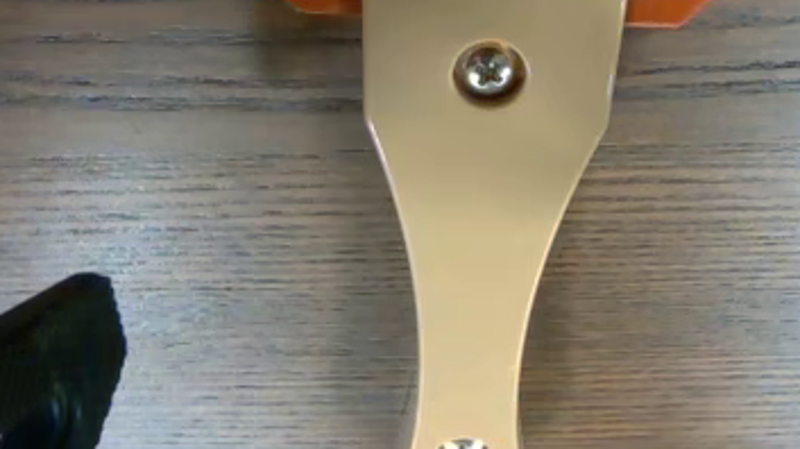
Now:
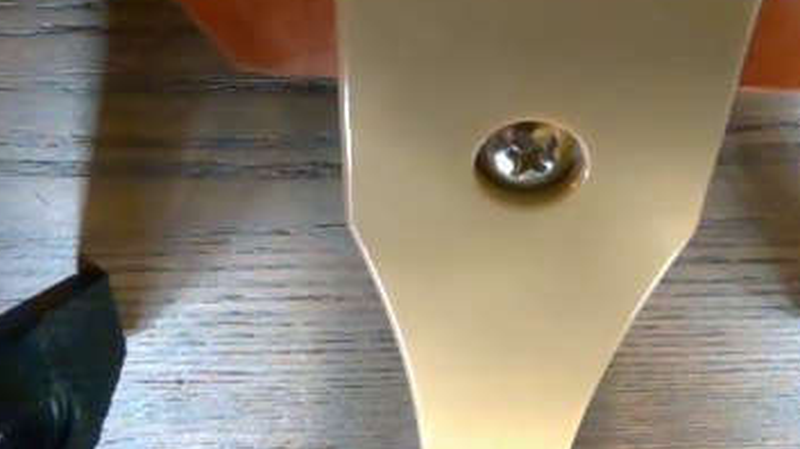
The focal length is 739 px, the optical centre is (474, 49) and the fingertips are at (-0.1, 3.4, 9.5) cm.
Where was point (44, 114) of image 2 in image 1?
[146, 60]
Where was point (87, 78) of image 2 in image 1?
[183, 32]
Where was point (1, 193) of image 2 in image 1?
[108, 124]
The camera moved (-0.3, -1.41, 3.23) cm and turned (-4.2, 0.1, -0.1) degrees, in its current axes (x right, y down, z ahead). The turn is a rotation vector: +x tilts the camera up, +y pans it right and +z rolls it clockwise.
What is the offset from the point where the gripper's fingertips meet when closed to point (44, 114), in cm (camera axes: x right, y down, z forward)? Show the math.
In image 1: (146, 60)
Lens distortion: small
With the camera's turn undone = (146, 60) rotated by (4.2, -0.1, 0.1) degrees = (144, 5)
Disparity in y = 5 − 114 = -109 px
Pixels from centre = 5 − 49 = -44 px
Depth = (focal length × move down − pixels from centre × move ahead) / disparity = (739 × (-1.41) − (-44) × 3.23) / (-109) = (-1041.99 − (-142.12)) / (-109) = -899.87 / (-109) = 8.3 cm
Right of the camera = (x − centre x) × depth / focal length = (44 − 474) × 8.3 / 739 = -4.8 cm
Down from the camera = (y − centre y) × depth / focal length = (114 − 49) × 8.3 / 739 = 0.7 cm
From the fingertips = (right, down, depth) − fingertips = (-4.8, 0.7, 8.3) − (-0.1, 3.4, 9.5) = (-4.7, -2.7, -1.2) cm
Is that point where the fingertips would close? no
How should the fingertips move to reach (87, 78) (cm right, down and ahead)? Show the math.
In image 1: (183, 32)
Lens distortion: small
With the camera's turn undone = (183, 32) rotated by (4.2, -0.1, 0.1) degrees = (180, -23)
Disparity in y = -23 − 78 = -101 px
Pixels from centre = -23 − 49 = -72 px
Depth = (focal length × move down − pixels from centre × move ahead) / disparity = (739 × (-1.41) − (-72) × 3.23) / (-101) = (-1041.99 − (-232.56)) / (-101) = -809.43 / (-101) = 8.0 cm
Right of the camera = (x − centre x) × depth / focal length = (87 − 474) × 8.0 / 739 = -4.2 cm
Down from the camera = (y − centre y) × depth / focal length = (78 − 49) × 8.0 / 739 = 0.3 cm
From the fingertips = (right, down, depth) − fingertips = (-4.2, 0.3, 8.0) − (-0.1, 3.4, 9.5) = (-4.1, -3.1, -1.5) cm
Is that point where the fingertips would close? no
